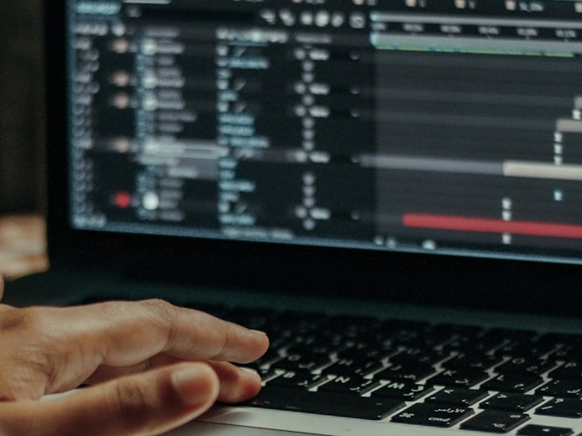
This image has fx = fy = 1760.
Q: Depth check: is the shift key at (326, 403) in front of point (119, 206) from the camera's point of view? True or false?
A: true
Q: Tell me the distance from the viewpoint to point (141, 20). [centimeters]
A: 51.5 centimeters
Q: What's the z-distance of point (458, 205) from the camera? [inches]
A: 19.4 inches
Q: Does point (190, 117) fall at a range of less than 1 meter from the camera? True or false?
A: true
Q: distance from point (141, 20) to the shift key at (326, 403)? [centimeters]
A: 15.0 centimeters
